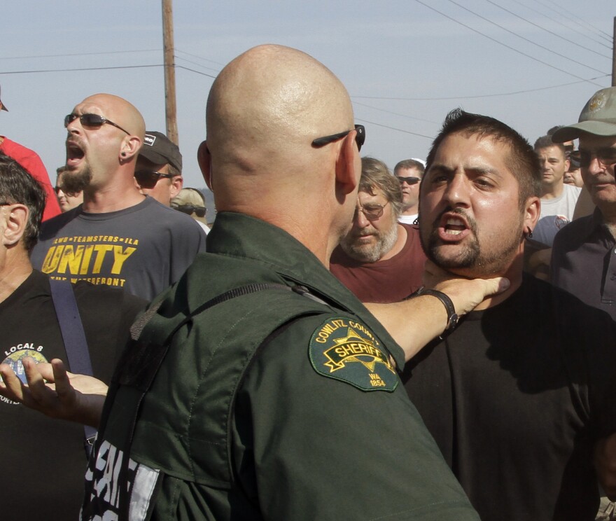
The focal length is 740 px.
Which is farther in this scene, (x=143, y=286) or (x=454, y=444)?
(x=143, y=286)

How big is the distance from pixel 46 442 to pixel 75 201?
5282mm

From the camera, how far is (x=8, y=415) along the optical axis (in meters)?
2.78

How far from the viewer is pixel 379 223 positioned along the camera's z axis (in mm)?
5375

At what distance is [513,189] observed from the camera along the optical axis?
8.14 ft

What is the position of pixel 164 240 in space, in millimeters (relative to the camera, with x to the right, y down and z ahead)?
(-793, -110, 4109)

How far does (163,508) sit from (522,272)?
1577mm

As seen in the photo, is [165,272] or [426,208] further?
[165,272]

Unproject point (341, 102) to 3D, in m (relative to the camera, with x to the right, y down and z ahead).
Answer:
(0.08, -0.35, 1.66)

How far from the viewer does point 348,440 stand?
1165 millimetres

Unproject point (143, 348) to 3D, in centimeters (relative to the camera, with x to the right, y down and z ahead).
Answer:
(-33, 18, 152)

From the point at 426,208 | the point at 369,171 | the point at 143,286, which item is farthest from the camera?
the point at 369,171

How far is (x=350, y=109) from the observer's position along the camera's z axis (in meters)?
1.70

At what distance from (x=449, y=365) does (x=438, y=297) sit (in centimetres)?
22

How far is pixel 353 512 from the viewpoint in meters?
1.14

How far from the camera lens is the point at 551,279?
3.97m

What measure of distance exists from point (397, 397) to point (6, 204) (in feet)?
7.92

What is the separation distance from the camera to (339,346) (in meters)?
1.26

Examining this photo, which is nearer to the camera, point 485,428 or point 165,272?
point 485,428

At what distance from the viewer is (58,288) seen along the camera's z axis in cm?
303

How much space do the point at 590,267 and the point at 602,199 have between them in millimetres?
390

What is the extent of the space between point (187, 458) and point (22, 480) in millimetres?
1713

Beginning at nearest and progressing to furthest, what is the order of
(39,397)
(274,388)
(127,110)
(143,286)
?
(274,388), (39,397), (143,286), (127,110)
